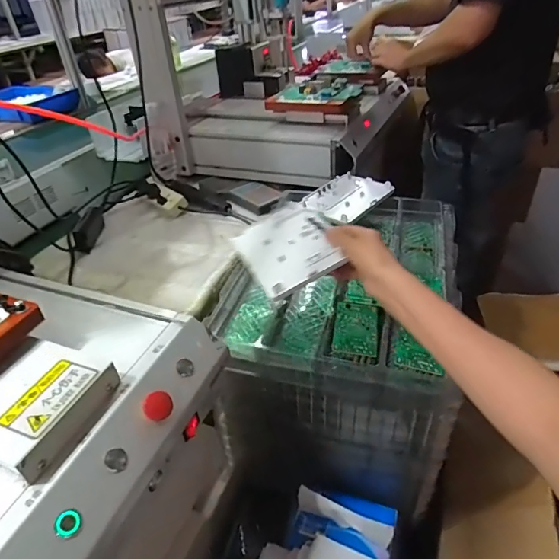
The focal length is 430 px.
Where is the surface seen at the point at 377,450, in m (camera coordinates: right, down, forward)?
(0.146, 0.255, 0.633)

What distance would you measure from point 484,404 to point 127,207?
923mm

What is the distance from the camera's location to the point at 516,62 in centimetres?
94.5

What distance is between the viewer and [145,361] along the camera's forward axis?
470 mm

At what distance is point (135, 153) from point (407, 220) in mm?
859

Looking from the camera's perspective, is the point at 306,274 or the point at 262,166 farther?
the point at 262,166

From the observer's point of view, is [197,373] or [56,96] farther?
[56,96]

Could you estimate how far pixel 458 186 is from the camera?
1053 mm

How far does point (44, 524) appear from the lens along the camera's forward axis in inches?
13.57

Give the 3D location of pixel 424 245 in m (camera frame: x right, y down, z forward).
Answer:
(0.278, -0.065, 0.814)

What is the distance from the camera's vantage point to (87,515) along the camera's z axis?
0.365 meters

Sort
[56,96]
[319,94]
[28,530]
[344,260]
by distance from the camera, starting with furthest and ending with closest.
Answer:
[56,96], [319,94], [344,260], [28,530]

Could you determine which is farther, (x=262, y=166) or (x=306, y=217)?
(x=262, y=166)

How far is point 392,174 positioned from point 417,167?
95 millimetres

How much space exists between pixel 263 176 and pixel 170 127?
0.260 m

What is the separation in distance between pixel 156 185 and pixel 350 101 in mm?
524

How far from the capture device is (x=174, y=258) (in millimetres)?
889

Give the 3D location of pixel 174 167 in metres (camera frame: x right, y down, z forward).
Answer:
(-0.279, -0.297, 1.125)

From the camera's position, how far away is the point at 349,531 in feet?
2.102

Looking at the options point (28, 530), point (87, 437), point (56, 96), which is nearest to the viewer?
point (28, 530)

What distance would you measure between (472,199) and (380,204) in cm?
35.7

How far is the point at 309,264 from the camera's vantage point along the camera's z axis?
57.9 cm

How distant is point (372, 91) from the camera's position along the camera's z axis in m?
1.210
